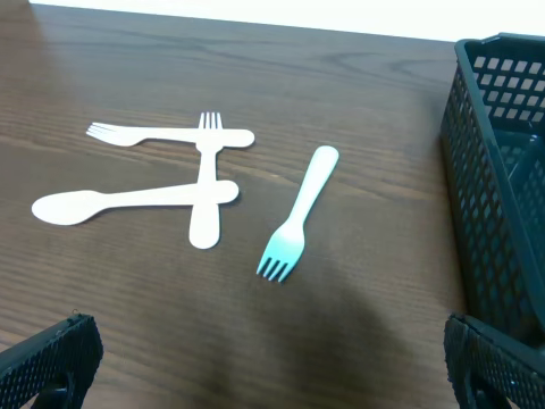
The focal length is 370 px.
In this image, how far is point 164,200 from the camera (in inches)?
11.40

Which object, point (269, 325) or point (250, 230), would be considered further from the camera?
point (250, 230)

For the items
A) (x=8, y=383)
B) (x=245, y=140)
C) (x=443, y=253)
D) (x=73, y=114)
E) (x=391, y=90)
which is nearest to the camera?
(x=8, y=383)

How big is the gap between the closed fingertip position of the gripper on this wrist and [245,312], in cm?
14.9

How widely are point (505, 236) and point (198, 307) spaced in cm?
18.3

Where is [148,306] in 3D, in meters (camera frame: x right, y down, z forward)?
(-0.081, 0.067, 0.240)

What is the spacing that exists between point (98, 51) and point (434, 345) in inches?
20.39

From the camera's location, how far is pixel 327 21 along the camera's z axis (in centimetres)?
55.2

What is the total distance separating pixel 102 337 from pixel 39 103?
30.4 centimetres

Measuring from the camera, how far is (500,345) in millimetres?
76

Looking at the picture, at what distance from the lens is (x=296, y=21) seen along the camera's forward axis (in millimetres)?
559

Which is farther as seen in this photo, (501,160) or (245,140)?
(245,140)

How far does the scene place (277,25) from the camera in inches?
22.08

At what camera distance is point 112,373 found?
0.210 meters

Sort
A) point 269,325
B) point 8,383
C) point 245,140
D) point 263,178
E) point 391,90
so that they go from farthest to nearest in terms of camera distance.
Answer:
point 391,90
point 245,140
point 263,178
point 269,325
point 8,383

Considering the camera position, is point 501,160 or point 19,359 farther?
point 501,160

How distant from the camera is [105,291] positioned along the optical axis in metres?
0.246

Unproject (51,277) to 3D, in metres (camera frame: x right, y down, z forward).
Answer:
(-0.153, 0.051, 0.252)

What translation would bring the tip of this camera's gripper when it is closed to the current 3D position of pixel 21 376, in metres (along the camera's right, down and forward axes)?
(-0.045, -0.002, -0.027)

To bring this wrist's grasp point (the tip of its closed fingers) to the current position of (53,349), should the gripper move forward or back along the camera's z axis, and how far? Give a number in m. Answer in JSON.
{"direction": "back", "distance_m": 0.018}

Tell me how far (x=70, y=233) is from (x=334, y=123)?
267 mm

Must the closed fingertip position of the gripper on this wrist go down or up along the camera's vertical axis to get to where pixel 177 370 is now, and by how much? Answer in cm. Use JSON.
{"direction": "down", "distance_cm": 6.3}

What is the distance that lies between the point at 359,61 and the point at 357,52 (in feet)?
0.089

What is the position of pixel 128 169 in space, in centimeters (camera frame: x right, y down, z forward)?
(-12.9, -3.1, 32.9)

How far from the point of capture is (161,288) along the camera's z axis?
24.9cm

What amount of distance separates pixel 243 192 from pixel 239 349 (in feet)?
0.439

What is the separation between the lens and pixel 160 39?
0.521 meters
